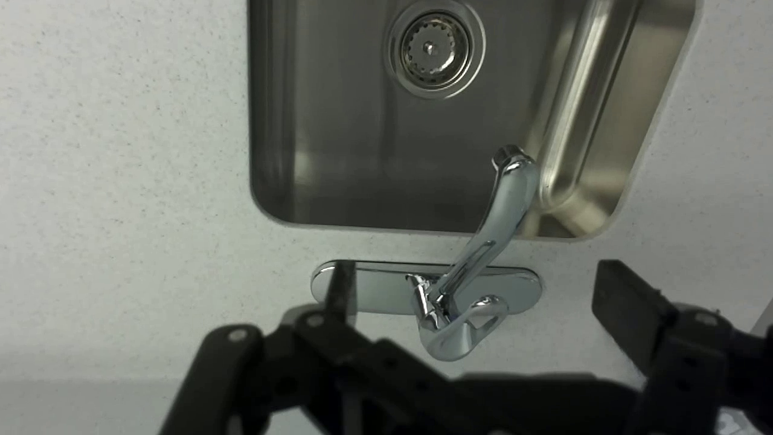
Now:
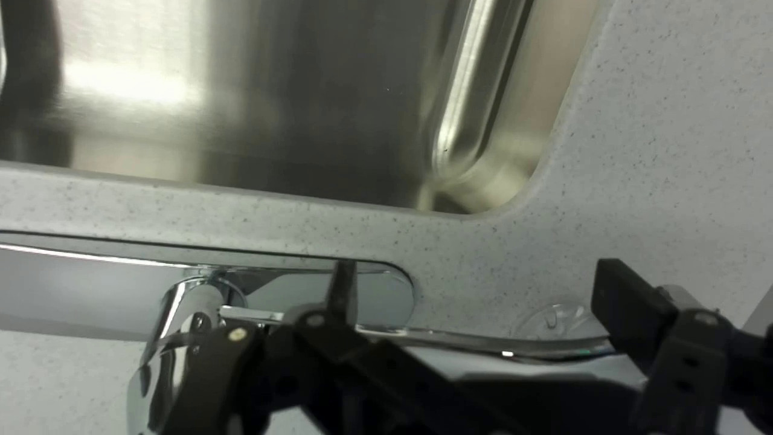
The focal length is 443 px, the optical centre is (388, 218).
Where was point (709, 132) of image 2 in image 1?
[730, 180]
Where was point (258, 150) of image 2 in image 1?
[424, 195]
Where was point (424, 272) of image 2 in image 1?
[546, 273]
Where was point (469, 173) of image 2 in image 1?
[566, 204]
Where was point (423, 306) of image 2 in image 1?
[545, 293]
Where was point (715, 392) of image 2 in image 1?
on the gripper
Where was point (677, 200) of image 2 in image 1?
[712, 221]
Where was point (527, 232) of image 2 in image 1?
[610, 247]
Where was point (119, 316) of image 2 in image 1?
[388, 301]
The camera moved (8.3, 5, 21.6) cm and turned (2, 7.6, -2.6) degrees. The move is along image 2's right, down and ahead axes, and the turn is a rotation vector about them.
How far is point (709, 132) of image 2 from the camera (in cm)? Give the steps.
In image 1: (730, 180)
Lens distortion: small
With the camera's turn undone = (730, 180) rotated by (-2, -7.6, 2.6) degrees = (645, 211)
Shift in y = 211 − 132 = 79 px
Pixels from centre = 211 − 218 = -7 px
Depth = (focal length × move down − pixels from centre × move ahead) / shift = (443 × 5 − (-7) × 21.6) / 79 = (2215 − (-151.2)) / 79 = 2366.2 / 79 = 30.0 cm
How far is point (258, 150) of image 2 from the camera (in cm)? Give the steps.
In image 1: (424, 195)
Lens distortion: small
With the camera's turn undone = (424, 195) rotated by (-2, -7.6, 2.6) degrees = (366, 211)
Shift in x = 366 − 258 = 108 px
Pixels from centre = 366 − 388 = -22 px
Depth = (focal length × move right − pixels from centre × move ahead) / shift = (443 × 8.3 − (-22) × 21.6) / 108 = (3676.9 − (-475.2)) / 108 = 4152.1 / 108 = 38.4 cm
